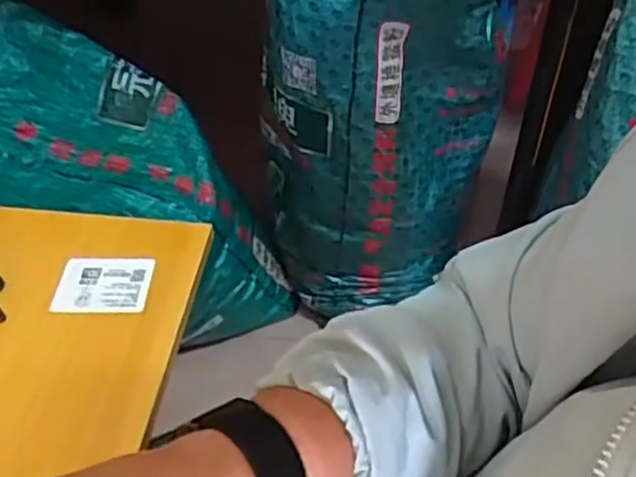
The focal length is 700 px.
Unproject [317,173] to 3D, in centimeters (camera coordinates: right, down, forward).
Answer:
(0.3, -8.3, 88.4)

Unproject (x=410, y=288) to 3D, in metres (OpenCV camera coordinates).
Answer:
(0.144, 0.075, 1.063)

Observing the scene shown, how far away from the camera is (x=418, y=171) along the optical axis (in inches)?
35.06

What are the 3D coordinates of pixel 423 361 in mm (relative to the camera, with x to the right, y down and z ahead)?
(48, 54, 311)

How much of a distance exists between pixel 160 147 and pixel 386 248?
33.8 centimetres

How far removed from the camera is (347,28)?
712mm

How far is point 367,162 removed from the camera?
851 mm

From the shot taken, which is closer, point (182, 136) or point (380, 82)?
point (380, 82)

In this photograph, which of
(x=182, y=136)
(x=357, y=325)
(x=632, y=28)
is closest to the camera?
(x=357, y=325)

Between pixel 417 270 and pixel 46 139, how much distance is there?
0.538 metres

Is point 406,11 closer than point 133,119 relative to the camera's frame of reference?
Yes

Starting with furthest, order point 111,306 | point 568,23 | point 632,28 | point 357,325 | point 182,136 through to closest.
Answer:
point 182,136 → point 568,23 → point 632,28 → point 111,306 → point 357,325

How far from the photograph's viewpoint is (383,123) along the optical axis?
82.0cm

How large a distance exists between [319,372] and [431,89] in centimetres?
57.8

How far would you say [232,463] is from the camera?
0.257 metres

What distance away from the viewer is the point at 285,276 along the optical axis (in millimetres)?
1098

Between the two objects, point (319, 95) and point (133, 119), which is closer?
point (319, 95)

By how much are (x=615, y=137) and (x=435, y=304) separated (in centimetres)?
48.5

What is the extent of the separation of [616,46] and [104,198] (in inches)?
24.58

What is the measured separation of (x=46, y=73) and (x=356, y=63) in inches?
19.25

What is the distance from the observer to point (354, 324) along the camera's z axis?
324mm

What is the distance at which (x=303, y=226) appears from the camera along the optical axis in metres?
0.981

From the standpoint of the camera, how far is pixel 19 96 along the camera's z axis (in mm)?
988
